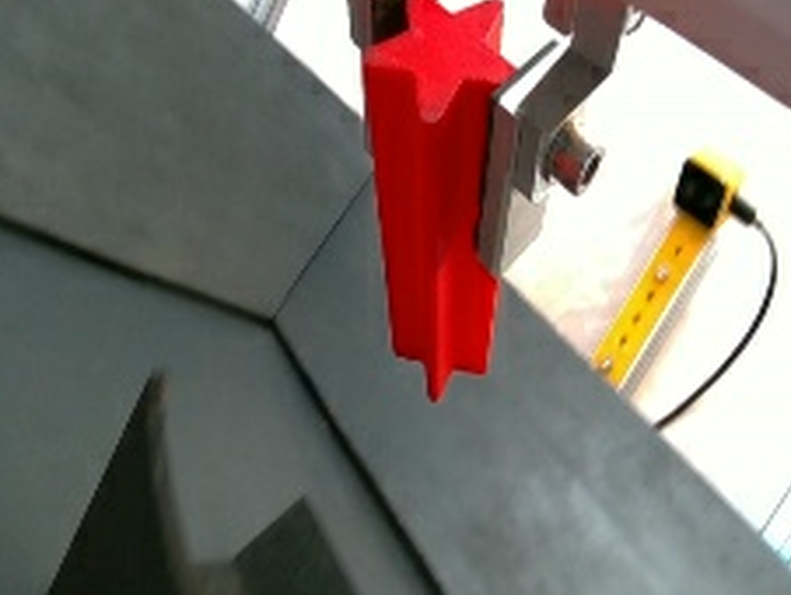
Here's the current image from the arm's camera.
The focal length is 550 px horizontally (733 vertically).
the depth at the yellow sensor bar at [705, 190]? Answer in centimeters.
About 46.9 centimetres
